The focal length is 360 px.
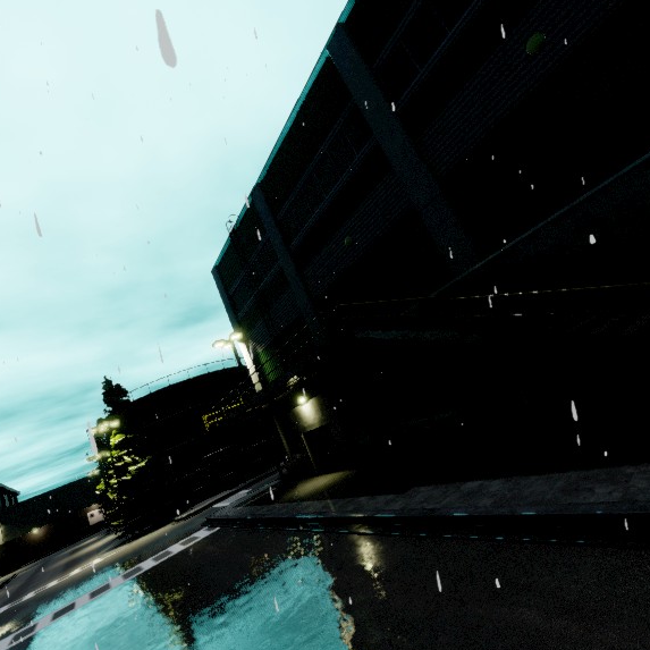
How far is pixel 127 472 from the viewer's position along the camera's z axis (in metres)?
32.7

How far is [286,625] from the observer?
6.84 m

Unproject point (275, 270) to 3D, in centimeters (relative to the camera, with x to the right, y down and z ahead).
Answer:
(-270, -297, 1934)

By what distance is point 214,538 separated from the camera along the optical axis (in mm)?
17375

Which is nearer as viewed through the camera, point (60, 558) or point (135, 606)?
point (135, 606)

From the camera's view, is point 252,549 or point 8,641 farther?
point 8,641

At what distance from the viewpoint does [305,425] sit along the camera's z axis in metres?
20.1

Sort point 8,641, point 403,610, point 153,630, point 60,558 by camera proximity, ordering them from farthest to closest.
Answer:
point 60,558 → point 8,641 → point 153,630 → point 403,610

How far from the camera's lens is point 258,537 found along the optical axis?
14.1m

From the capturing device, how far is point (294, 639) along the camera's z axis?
630cm

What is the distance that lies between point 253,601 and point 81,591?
16.9m

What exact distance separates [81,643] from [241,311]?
1665 cm

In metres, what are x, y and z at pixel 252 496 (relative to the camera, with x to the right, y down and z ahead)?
(-4.76, 11.08, 23.78)

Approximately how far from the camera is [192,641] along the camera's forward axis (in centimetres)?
787

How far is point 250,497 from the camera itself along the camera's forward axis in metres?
23.7

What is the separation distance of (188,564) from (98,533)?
72771 mm

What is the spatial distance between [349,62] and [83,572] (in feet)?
114

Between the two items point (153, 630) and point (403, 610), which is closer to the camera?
point (403, 610)

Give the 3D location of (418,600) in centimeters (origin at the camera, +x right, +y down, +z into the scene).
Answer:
(146, 433, 586)

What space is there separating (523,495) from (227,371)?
3818 cm

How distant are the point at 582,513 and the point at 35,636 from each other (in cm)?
1936

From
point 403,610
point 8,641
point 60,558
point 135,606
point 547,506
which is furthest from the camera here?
point 60,558

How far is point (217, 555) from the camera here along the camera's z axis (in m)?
14.1
